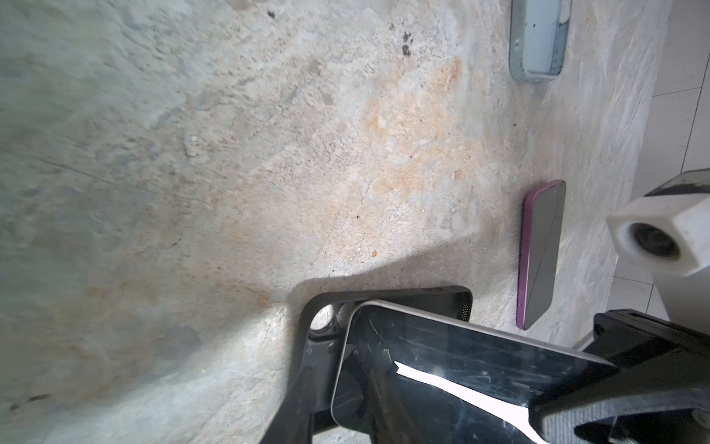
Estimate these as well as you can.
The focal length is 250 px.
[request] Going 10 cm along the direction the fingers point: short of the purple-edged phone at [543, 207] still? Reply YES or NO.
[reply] YES
